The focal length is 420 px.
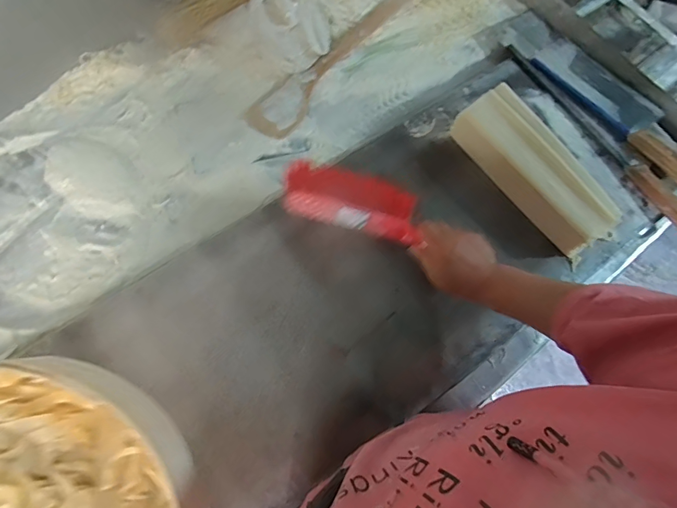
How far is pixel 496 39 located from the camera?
734mm

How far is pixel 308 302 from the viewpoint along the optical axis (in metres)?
0.58

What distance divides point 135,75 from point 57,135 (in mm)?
155

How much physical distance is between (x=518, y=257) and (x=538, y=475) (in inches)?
17.10

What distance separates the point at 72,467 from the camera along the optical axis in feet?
1.11

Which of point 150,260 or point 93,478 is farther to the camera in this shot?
point 150,260

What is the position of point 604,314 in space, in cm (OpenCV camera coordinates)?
(25.0, 5.7, 39.0)

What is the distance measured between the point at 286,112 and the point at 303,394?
427 mm

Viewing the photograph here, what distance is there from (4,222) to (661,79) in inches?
63.82

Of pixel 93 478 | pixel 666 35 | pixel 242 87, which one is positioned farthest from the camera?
pixel 666 35

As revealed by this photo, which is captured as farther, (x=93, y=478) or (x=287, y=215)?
(x=287, y=215)

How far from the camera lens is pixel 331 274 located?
59.3 centimetres

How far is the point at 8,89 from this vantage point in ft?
2.05

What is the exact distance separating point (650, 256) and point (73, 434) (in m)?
1.68

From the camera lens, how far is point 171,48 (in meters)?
0.68

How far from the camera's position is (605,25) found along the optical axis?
5.309 feet

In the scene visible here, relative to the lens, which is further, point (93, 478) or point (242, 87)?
point (242, 87)

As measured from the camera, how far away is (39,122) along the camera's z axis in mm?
649

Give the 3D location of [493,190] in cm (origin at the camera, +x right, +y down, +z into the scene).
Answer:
(23.8, -9.8, 64.0)

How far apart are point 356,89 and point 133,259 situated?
1.444 ft

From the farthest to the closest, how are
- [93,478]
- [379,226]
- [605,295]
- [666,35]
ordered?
1. [666,35]
2. [379,226]
3. [605,295]
4. [93,478]

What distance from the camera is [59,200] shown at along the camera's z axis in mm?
617

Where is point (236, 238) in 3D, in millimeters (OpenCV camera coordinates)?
(-147, -22, 598)
